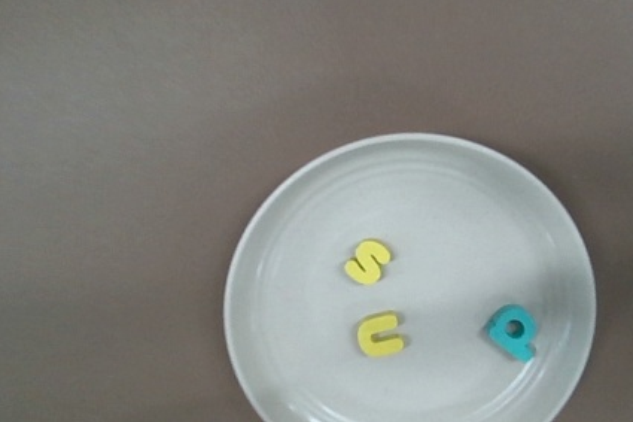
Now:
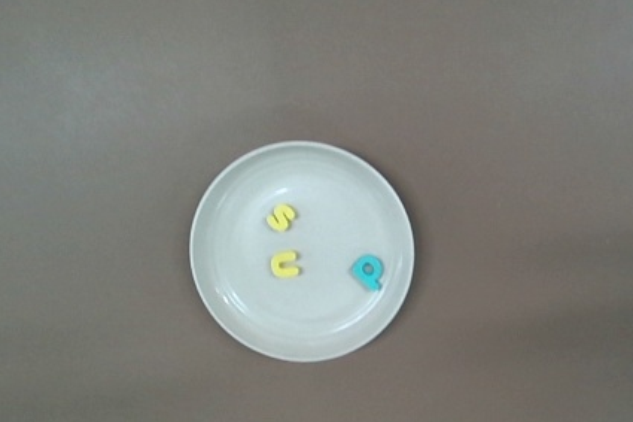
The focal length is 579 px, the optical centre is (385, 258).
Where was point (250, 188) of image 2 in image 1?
[313, 219]
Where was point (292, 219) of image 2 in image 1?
[386, 263]
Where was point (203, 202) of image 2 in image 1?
[239, 253]
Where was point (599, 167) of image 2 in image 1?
out of view
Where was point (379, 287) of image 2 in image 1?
[533, 353]
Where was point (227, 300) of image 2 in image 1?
[292, 399]
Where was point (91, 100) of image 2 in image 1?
[36, 103]
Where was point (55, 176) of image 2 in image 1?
out of view
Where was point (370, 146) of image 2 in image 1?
[503, 128]
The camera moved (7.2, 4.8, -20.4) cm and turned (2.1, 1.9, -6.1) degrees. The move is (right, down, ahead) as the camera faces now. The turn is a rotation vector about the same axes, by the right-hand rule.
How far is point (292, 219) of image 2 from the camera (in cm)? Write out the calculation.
Same point in image 1: (386, 263)
Lens distortion: small
With the camera's turn undone = (386, 263) rotated by (-2.1, -1.9, 6.1) degrees = (365, 283)
Disparity in x = 365 − 292 = 73 px
Pixels from centre = 365 − 385 = -20 px
Depth = (focal length × move right − pixels from centre × move ahead) / disparity = (579 × 7.2 − (-20) × (-20.4)) / 73 = (4168.8 − 408) / 73 = 3760.8 / 73 = 51.5 cm
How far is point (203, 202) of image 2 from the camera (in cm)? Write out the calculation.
Same point in image 1: (239, 253)
Lens distortion: small
With the camera's turn undone = (239, 253) rotated by (-2.1, -1.9, 6.1) degrees = (219, 258)
Disparity in y = 258 − 202 = 56 px
Pixels from centre = 258 − 258 = 0 px
Depth = (focal length × move down − pixels from centre × move ahead) / disparity = (579 × 4.8 − 0 × (-20.4)) / 56 = (2779.2 − 0) / 56 = 2779.2 / 56 = 49.6 cm
